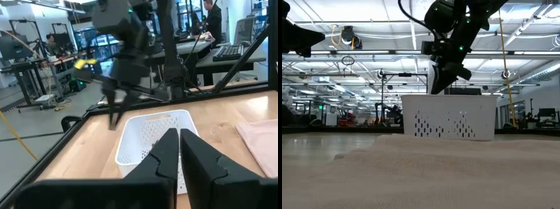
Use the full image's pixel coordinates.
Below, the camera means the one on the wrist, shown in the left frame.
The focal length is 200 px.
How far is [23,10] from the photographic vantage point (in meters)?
4.711

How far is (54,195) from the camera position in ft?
0.123

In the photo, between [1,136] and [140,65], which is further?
[1,136]

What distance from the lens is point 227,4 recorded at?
357.5 centimetres

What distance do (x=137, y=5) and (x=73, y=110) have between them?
3.276 meters

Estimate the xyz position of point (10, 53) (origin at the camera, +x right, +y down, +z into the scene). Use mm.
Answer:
(-2247, -893, 3764)

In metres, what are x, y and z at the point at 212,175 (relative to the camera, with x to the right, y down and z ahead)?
(0.023, 0.022, 0.059)

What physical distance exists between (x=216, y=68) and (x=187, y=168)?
1047 mm

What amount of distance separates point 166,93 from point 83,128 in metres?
0.432

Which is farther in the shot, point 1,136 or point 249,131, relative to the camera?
point 1,136

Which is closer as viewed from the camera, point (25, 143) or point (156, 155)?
point (156, 155)

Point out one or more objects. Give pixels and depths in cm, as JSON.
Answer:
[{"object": "tupperware", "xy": [147, 136], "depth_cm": 50.8}]

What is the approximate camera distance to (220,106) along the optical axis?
666mm

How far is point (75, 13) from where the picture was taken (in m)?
4.787

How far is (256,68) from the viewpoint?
97.6 centimetres

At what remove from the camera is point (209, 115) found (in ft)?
2.023

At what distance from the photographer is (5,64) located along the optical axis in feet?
13.341

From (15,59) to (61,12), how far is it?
1.661m
